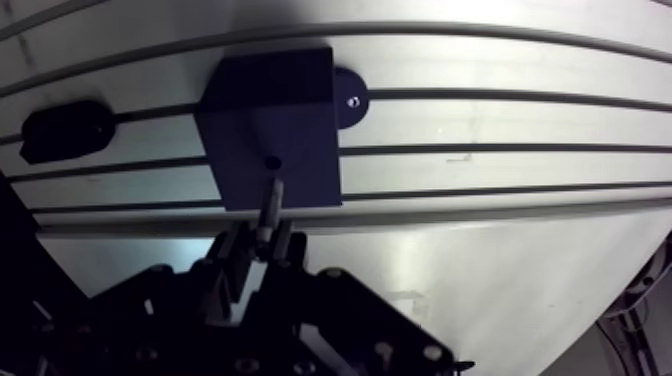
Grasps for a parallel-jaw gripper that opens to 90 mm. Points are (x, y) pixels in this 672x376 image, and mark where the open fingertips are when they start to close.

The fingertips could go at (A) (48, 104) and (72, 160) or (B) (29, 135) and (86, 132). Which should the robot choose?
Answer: A

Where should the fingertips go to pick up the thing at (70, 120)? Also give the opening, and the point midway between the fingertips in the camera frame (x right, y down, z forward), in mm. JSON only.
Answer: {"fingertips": [[39, 100], [72, 164]], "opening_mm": 69, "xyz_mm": [-235, -55, 261]}

